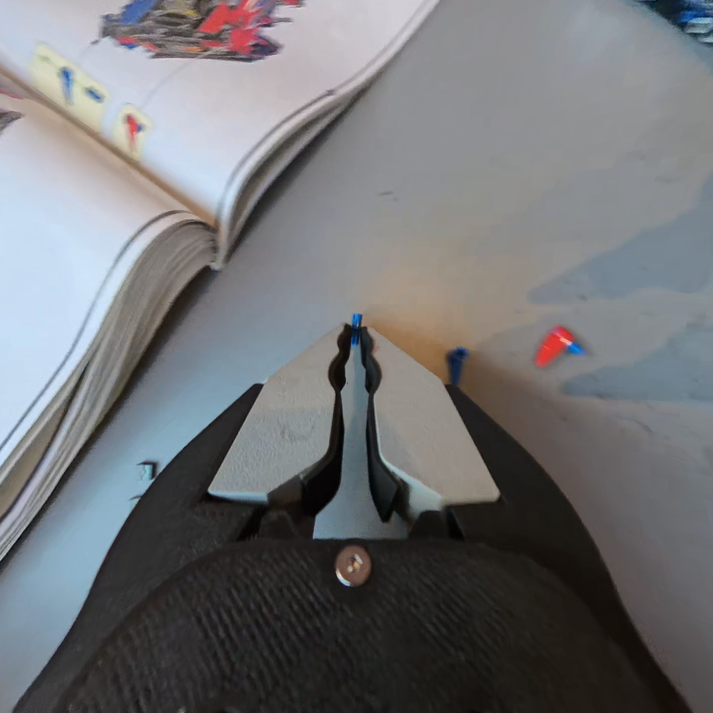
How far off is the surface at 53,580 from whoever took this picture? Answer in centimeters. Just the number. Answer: 15.2
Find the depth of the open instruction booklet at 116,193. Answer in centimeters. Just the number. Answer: 12.3
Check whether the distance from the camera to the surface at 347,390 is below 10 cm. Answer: No.
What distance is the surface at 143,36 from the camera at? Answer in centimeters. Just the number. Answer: 14.9
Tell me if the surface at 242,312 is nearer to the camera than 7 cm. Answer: No.
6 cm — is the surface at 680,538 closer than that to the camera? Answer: No.
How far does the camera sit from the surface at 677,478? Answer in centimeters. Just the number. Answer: 14.8
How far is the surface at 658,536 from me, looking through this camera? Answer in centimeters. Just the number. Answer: 14.6
